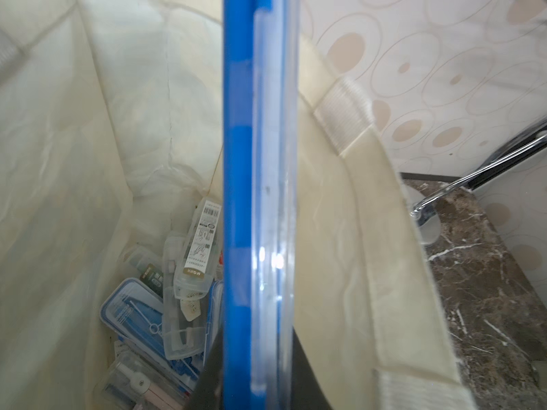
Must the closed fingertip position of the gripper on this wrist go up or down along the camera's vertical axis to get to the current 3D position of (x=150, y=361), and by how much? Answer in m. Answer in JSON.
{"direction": "down", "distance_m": 0.108}

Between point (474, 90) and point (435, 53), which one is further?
point (474, 90)

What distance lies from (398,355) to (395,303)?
2.1 cm

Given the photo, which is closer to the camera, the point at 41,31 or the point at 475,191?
the point at 41,31

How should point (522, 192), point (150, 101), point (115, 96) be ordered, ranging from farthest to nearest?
point (522, 192) → point (150, 101) → point (115, 96)

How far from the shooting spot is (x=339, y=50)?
356 mm

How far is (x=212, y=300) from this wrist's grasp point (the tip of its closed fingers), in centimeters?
17.6

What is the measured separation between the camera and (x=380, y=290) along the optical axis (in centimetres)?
12.3

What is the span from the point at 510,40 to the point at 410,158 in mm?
252

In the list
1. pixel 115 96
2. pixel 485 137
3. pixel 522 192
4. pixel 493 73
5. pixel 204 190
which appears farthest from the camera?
pixel 522 192

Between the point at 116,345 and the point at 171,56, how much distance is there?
11.08 inches

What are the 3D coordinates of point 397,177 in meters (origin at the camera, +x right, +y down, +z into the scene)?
(0.068, -0.014, 0.135)

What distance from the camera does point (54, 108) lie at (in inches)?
4.94

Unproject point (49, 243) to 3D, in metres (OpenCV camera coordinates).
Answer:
(-0.157, 0.025, 0.147)

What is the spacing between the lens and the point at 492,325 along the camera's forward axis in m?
0.455

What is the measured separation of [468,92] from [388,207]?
0.486 m

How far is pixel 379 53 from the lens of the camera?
1.217 ft

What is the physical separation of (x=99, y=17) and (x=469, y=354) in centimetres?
62.7

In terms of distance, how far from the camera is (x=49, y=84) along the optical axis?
12.0 cm

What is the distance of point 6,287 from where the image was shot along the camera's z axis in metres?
0.118

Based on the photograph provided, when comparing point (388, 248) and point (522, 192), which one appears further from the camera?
point (522, 192)

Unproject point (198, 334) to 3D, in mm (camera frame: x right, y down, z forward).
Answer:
(-82, 131, 242)

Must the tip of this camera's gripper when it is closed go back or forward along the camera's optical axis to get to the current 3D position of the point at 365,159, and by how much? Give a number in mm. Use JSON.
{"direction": "forward", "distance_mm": 54}

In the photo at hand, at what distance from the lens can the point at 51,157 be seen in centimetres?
13.2

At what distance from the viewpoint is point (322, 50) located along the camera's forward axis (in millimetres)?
352

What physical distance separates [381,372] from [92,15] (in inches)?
10.03

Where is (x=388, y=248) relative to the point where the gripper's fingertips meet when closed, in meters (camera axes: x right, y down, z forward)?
(0.069, -0.029, 0.034)
